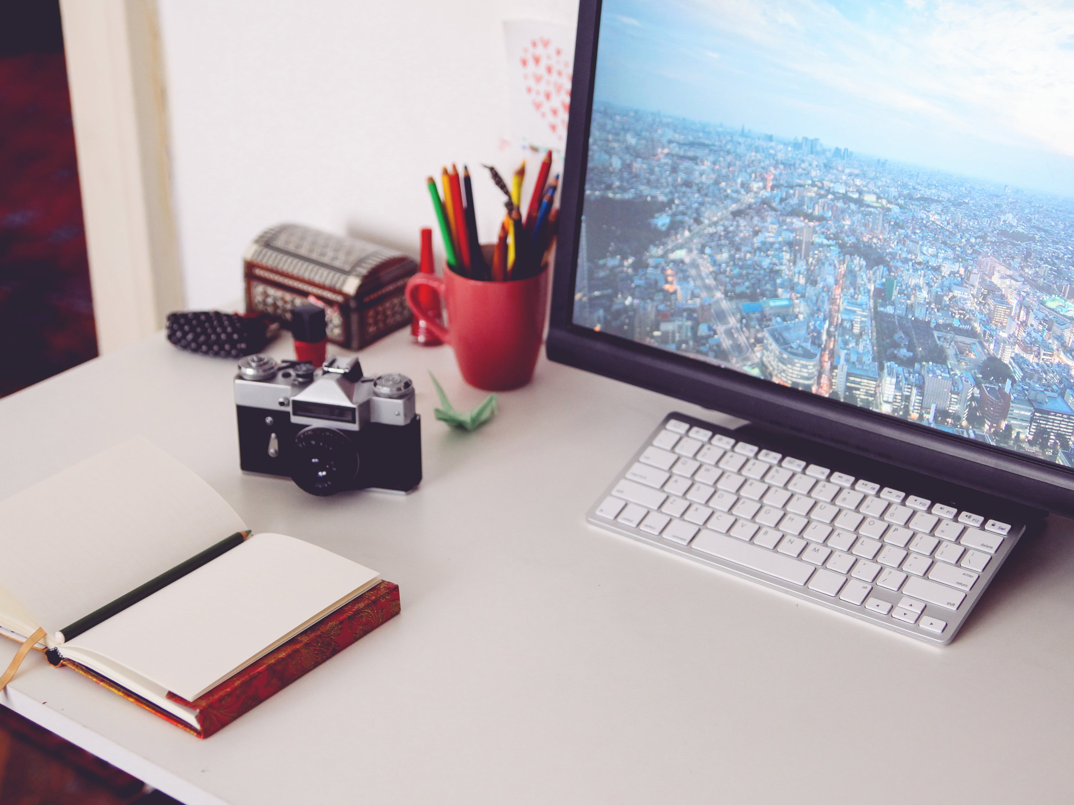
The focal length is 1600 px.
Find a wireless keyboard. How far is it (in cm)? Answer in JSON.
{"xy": [811, 530], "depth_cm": 105.2}
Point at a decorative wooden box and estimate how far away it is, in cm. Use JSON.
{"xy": [328, 281], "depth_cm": 131.3}
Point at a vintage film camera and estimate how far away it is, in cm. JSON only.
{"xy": [328, 426], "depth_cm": 108.5}
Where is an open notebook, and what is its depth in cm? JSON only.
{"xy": [143, 579], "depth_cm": 98.8}
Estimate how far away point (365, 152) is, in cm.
144.1
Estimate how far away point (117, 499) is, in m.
1.026
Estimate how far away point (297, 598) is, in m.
0.963
